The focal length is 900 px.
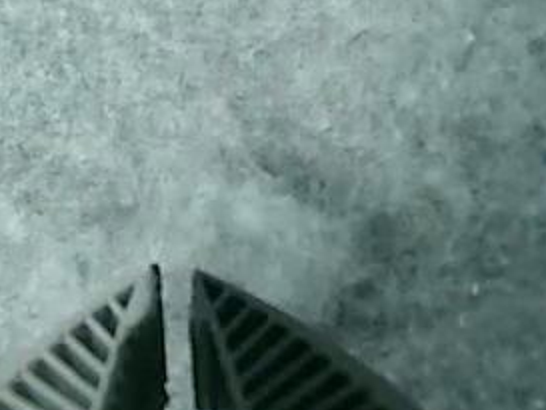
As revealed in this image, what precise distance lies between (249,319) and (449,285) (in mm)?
53

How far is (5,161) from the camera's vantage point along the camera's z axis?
169 millimetres

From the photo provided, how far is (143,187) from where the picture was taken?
0.165 meters

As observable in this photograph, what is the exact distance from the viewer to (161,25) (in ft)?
0.548

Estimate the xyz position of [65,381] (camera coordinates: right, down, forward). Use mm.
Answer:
(-24, 20, 103)

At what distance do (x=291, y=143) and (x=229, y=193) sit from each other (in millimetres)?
14

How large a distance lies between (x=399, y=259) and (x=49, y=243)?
64 millimetres

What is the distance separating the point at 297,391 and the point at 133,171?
73 mm

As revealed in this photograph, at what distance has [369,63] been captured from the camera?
159mm

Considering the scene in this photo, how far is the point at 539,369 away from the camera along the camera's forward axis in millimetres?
152

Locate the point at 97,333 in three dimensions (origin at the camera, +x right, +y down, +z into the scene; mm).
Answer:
(-22, 16, 114)

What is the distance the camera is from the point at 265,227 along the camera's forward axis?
16.1cm

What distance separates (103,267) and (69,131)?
0.087ft

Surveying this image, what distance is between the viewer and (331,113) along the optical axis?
16.0 cm

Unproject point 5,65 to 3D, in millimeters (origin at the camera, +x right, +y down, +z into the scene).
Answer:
(-51, -27, 171)

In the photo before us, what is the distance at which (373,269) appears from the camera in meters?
0.156

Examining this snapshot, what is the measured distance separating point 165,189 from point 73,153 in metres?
0.019

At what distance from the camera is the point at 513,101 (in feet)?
0.529
